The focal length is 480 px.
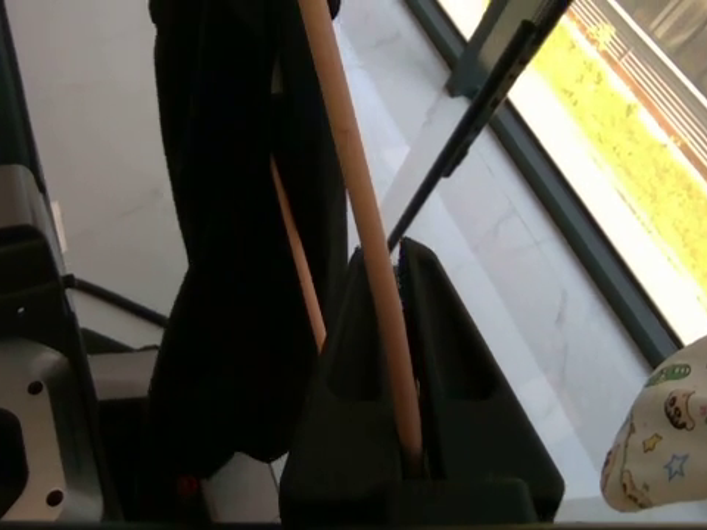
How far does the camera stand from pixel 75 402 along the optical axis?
302mm

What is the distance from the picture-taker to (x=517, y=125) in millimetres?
1573

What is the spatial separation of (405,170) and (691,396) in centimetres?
104.7

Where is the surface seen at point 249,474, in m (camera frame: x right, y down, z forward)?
(-0.164, 0.334, 0.748)

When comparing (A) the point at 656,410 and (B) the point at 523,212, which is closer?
(A) the point at 656,410

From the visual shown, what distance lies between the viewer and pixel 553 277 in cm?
139.4

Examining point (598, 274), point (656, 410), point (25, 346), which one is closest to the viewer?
point (25, 346)

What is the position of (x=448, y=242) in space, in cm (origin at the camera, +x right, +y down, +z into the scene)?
(27.2, -6.4, 135.6)

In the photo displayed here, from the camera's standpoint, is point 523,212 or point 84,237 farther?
point 523,212

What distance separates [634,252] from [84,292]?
1445mm

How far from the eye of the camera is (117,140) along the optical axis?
1.170 m

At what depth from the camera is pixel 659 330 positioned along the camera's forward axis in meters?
1.331

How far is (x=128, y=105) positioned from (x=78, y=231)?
1.288ft

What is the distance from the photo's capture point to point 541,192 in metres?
1.515

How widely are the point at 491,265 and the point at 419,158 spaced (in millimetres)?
398

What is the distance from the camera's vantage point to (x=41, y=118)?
1.148 metres

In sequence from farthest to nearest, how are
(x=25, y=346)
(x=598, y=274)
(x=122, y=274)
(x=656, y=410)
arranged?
(x=598, y=274), (x=122, y=274), (x=656, y=410), (x=25, y=346)

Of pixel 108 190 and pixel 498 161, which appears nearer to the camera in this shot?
pixel 108 190

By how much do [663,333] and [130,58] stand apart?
168.1cm

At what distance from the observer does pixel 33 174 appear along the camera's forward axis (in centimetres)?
34.3

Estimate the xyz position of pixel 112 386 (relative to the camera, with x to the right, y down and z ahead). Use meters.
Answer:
(-0.385, 0.195, 0.751)

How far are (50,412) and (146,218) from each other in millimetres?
893

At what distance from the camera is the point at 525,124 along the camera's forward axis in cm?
157.0
